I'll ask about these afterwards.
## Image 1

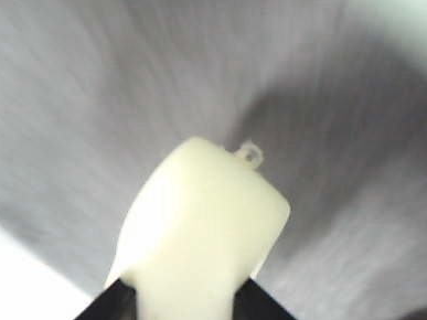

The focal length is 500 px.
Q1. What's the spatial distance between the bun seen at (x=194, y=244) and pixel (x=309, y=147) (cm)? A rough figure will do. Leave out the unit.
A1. 6

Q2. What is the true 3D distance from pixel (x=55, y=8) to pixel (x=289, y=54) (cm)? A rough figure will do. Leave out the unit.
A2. 8

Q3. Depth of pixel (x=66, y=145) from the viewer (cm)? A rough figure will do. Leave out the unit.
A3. 18

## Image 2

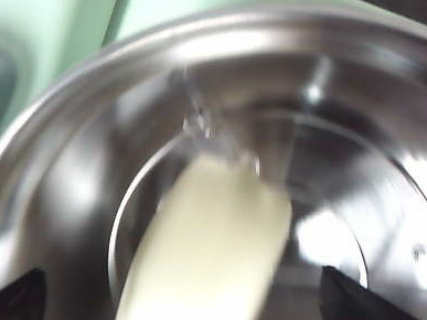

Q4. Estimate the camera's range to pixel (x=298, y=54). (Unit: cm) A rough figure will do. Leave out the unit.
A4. 11

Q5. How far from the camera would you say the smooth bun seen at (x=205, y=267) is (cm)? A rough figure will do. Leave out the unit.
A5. 12

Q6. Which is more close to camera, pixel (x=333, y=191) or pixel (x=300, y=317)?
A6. pixel (x=333, y=191)

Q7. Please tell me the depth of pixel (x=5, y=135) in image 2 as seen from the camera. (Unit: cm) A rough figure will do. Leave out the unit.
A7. 11

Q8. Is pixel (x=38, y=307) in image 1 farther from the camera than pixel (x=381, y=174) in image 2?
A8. Yep

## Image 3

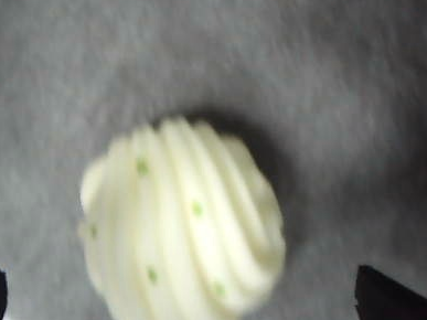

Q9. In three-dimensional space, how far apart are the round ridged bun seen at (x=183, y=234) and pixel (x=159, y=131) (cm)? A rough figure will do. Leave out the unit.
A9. 3

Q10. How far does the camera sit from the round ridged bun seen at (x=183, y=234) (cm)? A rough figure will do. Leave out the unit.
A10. 12

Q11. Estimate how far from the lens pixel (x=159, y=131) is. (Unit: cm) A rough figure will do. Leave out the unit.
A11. 13

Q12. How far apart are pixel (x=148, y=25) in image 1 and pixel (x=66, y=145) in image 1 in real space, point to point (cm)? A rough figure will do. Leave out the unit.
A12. 5

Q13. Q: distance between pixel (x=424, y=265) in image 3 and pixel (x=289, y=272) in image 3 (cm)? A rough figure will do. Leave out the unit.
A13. 4

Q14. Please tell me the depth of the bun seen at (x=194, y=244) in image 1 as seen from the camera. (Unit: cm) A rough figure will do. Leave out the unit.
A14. 11

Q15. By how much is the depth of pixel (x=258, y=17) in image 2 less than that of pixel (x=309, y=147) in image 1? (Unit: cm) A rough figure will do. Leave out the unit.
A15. 6

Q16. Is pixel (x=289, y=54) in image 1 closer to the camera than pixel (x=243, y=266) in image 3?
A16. Nope

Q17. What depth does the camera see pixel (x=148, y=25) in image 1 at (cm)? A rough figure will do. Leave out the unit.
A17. 16

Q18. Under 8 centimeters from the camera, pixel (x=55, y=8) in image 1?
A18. Nope

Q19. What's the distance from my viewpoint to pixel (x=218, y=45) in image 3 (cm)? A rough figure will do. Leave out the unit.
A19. 14

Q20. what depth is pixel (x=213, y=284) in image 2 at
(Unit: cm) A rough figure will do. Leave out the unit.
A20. 12

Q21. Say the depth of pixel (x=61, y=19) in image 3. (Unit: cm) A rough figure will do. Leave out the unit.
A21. 14

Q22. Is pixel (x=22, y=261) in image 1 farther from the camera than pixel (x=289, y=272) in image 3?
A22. Yep

